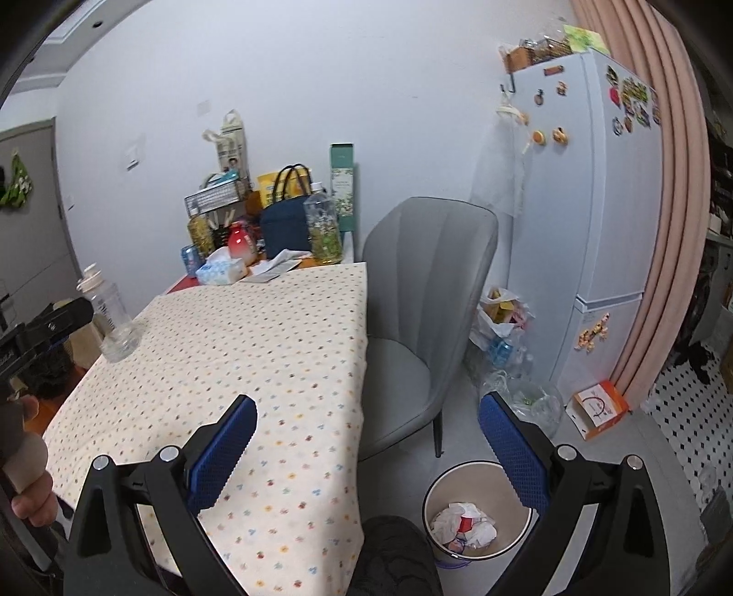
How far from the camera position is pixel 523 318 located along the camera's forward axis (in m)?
1.10

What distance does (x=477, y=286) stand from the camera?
21.50 inches

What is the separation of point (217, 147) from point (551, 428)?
1.67m

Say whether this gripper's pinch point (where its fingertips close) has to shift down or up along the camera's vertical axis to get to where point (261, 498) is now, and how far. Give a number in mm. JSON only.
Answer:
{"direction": "down", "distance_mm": 158}

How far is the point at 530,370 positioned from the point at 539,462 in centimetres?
125.4

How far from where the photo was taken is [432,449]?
101.8 centimetres

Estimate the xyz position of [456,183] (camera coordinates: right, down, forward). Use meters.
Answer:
(0.380, -0.556, 1.061)

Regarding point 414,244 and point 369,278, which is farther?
point 369,278

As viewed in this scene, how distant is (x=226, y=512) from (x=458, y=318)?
538mm

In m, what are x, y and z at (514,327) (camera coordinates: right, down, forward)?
(0.620, 0.054, 1.067)

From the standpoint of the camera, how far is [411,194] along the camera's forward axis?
3.569 ft

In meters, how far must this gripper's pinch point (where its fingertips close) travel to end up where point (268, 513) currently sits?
0.21

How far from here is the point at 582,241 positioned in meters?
0.69

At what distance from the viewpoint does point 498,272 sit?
49.05 inches

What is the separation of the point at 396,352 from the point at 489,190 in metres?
0.79

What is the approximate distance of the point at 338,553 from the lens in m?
0.20

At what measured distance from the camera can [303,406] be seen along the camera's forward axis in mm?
350

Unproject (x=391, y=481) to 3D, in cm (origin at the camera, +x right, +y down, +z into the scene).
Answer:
(9.5, 62.3, 91.8)

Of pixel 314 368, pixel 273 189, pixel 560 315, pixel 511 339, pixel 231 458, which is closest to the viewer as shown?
pixel 231 458

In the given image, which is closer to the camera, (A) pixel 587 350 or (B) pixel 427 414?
(B) pixel 427 414

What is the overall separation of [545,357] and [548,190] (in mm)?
674

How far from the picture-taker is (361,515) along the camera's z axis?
80.8 centimetres

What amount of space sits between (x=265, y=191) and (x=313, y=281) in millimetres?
492

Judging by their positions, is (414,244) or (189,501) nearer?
(189,501)

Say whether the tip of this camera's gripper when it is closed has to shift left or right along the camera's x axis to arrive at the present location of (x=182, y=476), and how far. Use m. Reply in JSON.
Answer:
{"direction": "left", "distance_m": 0.054}

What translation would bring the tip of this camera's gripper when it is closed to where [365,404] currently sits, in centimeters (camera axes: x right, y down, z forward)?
(-0.3, 20.0, 58.9)

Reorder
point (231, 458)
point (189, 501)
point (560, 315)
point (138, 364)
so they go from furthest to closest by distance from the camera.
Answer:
point (560, 315) → point (138, 364) → point (231, 458) → point (189, 501)
